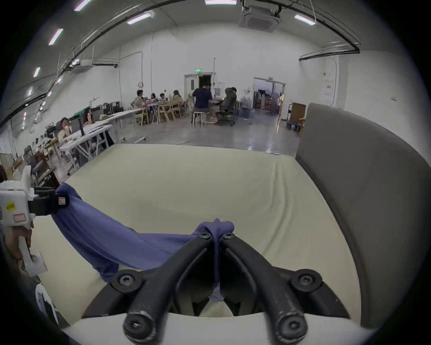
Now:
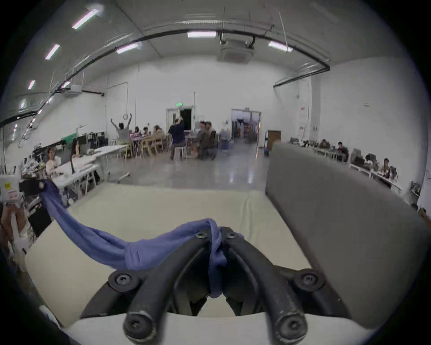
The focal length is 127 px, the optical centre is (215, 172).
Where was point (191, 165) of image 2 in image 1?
[210, 130]
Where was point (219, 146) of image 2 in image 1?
[239, 113]
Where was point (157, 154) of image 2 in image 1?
[174, 120]
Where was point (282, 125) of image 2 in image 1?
[307, 100]
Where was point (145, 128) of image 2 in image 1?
[162, 94]
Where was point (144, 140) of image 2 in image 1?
[160, 105]
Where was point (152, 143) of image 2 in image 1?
[170, 109]
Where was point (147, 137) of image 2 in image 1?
[164, 103]
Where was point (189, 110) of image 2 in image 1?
[208, 76]
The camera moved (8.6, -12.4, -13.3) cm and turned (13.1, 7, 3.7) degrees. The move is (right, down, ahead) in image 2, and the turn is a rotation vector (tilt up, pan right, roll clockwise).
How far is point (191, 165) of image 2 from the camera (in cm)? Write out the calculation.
In image 1: (210, 130)
Lens distortion: small
With the camera's turn undone = (210, 130) rotated by (-13.1, -7, -3.7) degrees = (193, 161)
Disparity in y = 161 - 165 = -4 px, too small to triangulate
Estimated depth ≈ 366.9 cm
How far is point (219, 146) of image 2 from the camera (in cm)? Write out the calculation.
In image 1: (239, 113)
Lens distortion: too large to triangulate
Estimated depth ≈ 599.6 cm
